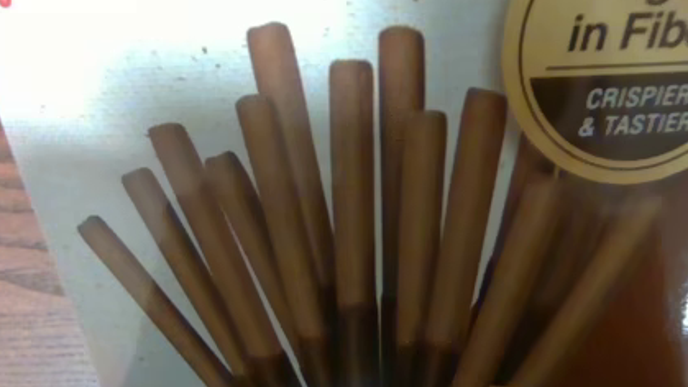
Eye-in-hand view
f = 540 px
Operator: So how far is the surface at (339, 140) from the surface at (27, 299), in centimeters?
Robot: 22.2 centimeters
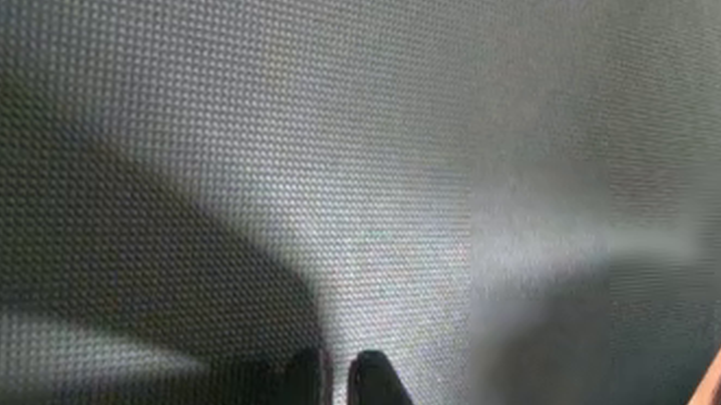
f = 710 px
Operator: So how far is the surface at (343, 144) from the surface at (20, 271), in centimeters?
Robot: 4.4 centimeters
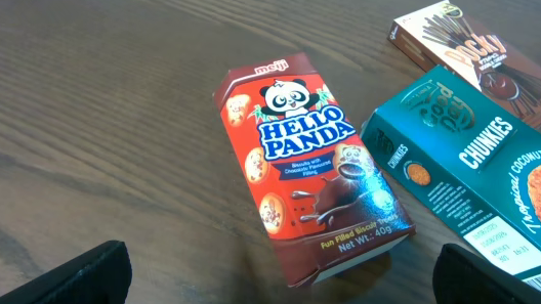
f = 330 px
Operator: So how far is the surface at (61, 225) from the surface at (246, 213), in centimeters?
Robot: 10.9 centimeters
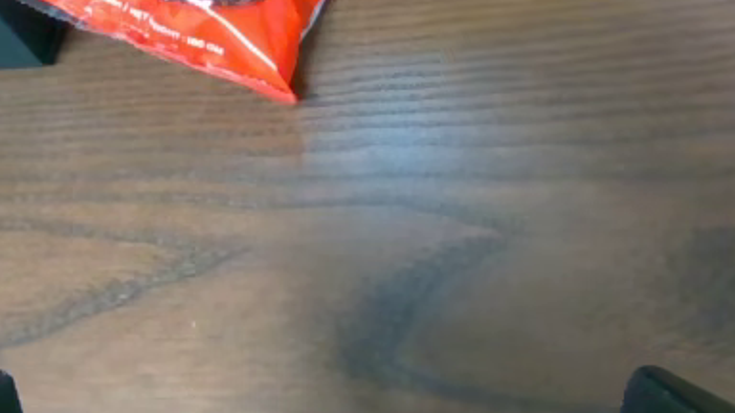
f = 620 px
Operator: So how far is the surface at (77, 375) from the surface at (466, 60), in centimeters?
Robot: 16.4 centimeters
